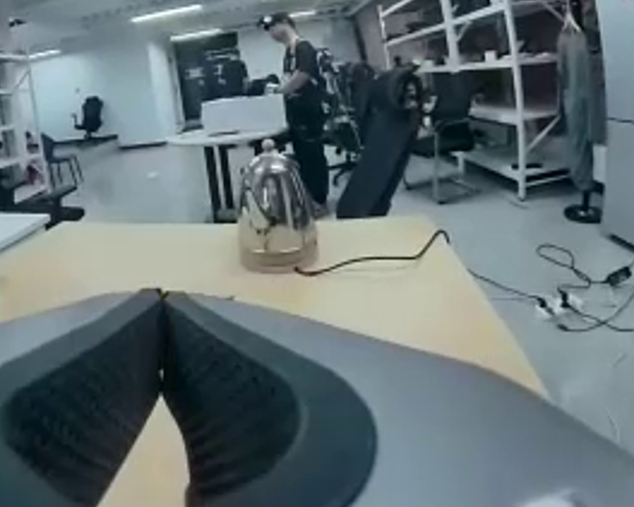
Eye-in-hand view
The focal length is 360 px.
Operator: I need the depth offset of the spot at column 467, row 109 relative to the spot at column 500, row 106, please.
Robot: -62 centimetres
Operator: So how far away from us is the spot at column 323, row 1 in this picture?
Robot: 464 centimetres
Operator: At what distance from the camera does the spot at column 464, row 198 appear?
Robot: 316 centimetres
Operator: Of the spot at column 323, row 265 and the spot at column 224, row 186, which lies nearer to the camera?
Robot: the spot at column 323, row 265
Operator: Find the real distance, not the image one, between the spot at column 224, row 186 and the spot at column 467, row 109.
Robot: 207 centimetres
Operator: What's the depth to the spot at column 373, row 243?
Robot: 81 centimetres
